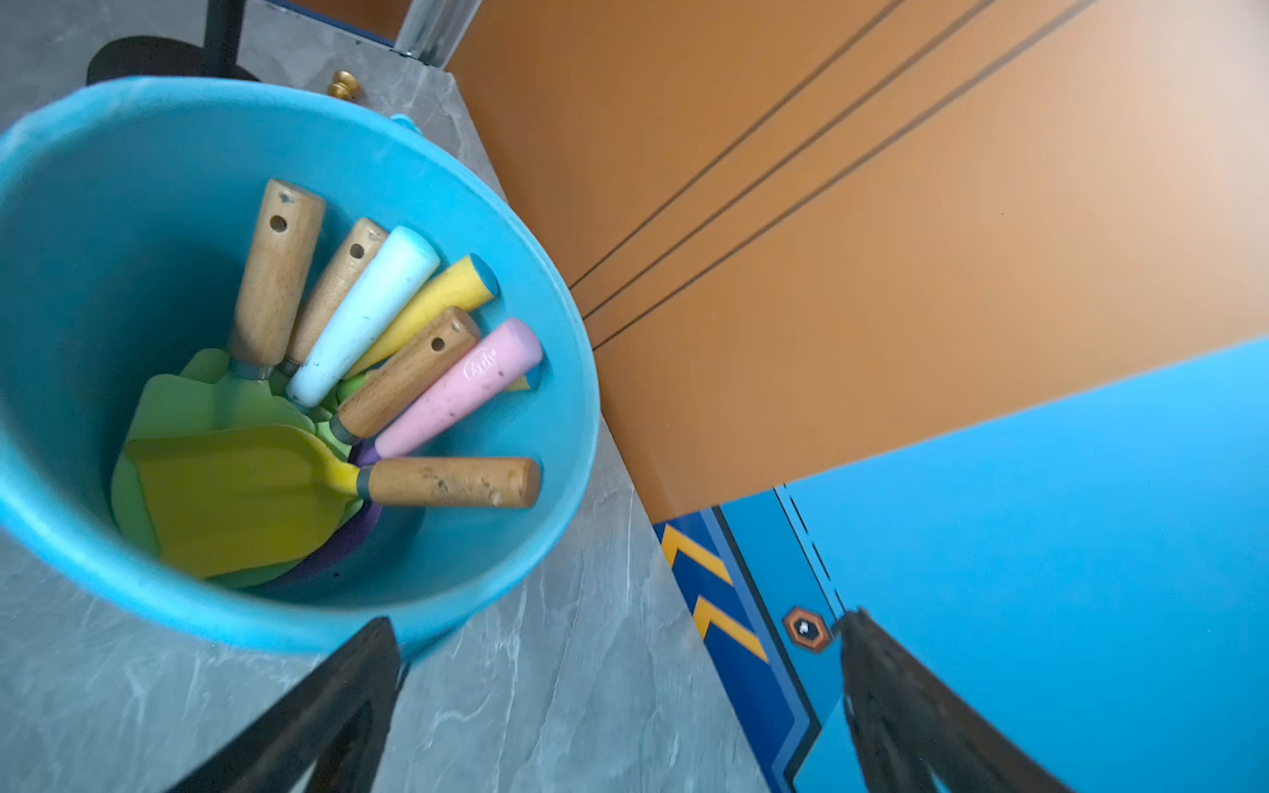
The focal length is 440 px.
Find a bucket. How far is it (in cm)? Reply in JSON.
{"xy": [139, 169], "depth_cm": 15.2}
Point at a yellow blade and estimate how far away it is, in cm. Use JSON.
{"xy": [248, 493], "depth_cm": 21.8}
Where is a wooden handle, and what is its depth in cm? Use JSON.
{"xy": [288, 224], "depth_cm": 19.8}
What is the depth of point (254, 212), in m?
0.206
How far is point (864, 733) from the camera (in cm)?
8.9
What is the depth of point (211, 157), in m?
0.172
